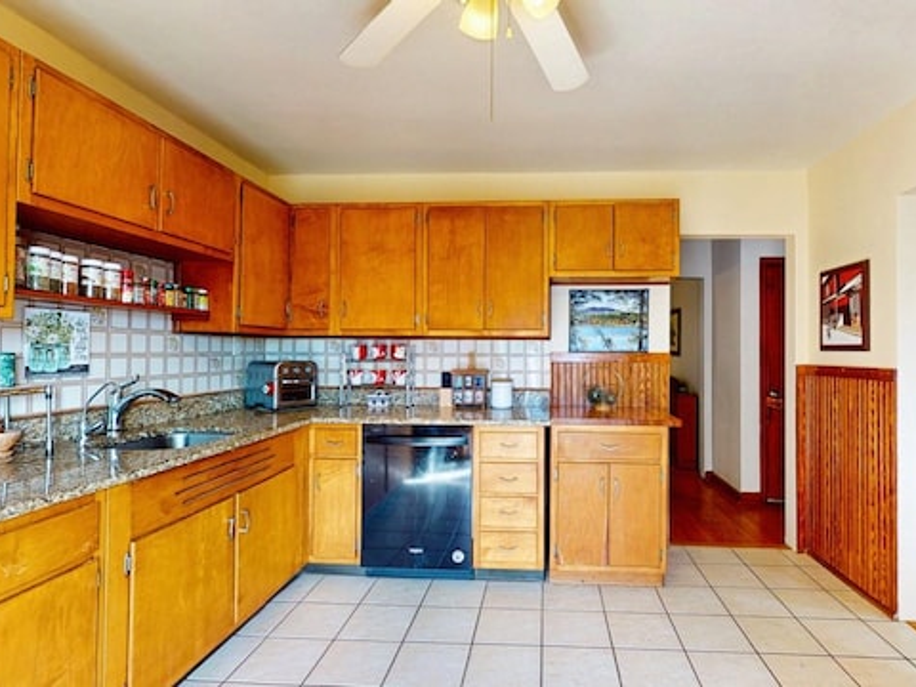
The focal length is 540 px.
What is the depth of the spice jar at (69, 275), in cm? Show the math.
Edges: (70, 255), (70, 295)
Physical size ≈ 15.4 cm
Size in pixels = 295 - 255 = 40 px
Distance = focal length * physical size / size in pixels = 540 * 15.4 / 40 = 207.9 cm
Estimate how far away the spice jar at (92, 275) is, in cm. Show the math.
Edges: (93, 258), (93, 298)
Physical size ≈ 15.7 cm
Size in pixels = 298 - 258 = 40 px
Distance = focal length * physical size / size in pixels = 540 * 15.7 / 40 = 211.9 cm
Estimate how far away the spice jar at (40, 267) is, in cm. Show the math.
Edges: (39, 245), (37, 290)
Physical size ≈ 15.6 cm
Size in pixels = sqrt((39 - 37)^2 + (290 - 245)^2) = 45 px
Distance = focal length * physical size / size in pixels = 540 * 15.6 / 45 = 187.2 cm
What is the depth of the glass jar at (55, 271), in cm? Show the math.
Edges: (55, 249), (55, 293)
Physical size ≈ 16.1 cm
Size in pixels = 293 - 249 = 44 px
Distance = focal length * physical size / size in pixels = 540 * 16.1 / 44 = 197.6 cm
